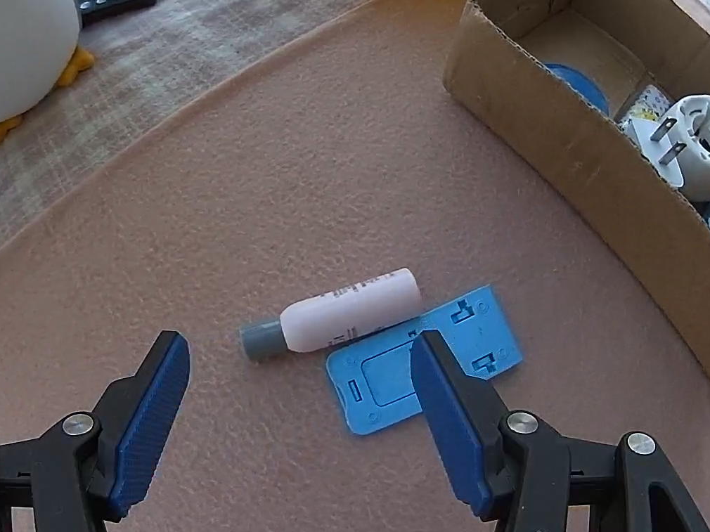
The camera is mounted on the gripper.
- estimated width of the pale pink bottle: 2.0 centimeters.
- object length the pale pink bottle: 7.0 centimeters.
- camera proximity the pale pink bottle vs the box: The pale pink bottle.
